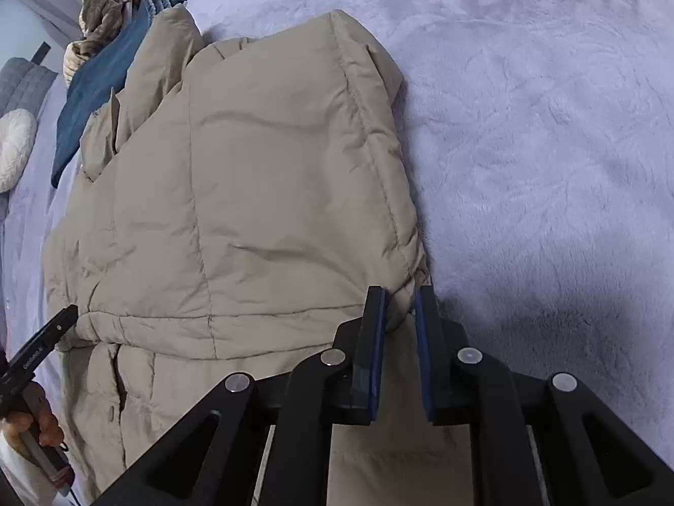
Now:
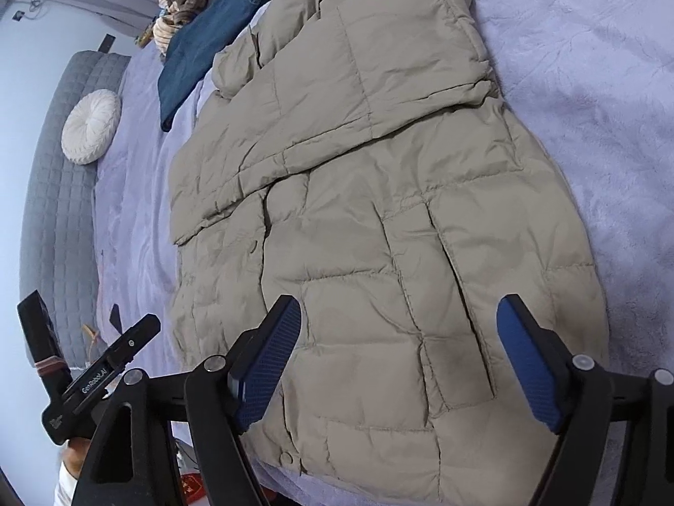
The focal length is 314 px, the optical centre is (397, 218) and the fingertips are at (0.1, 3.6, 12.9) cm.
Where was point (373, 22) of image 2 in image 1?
[228, 129]
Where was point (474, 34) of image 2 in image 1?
[394, 179]
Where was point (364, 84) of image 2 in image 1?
[203, 255]
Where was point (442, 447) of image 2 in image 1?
out of view
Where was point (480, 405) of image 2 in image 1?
out of view
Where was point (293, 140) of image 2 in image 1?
[126, 310]
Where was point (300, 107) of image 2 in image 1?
[131, 260]
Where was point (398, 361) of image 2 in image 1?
out of view
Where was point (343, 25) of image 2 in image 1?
[189, 125]
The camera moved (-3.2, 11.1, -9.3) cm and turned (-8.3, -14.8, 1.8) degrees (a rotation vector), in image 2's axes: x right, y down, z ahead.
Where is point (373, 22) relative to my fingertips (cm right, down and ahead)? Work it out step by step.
In image 1: (228, 129)
Lens distortion: too large to triangulate
Depth ~ 24.8 cm
Right of the camera ~ -2.2 cm
Down from the camera ~ -18.2 cm
From the fingertips = (right, down, depth) - fingertips = (-2.2, -18.2, 24.8) - (0.1, 3.6, 12.9) = (-2.3, -21.8, 11.9) cm
Would closing now pinch that exact spot? no
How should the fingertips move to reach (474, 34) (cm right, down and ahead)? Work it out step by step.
In image 1: (394, 179)
Lens distortion: too large to triangulate
Depth ~ 21.7 cm
Right of the camera ~ 6.2 cm
Down from the camera ~ -14.9 cm
From the fingertips = (right, down, depth) - fingertips = (6.2, -14.9, 21.7) - (0.1, 3.6, 12.9) = (6.1, -18.5, 8.8) cm
Would closing now pinch that exact spot? no
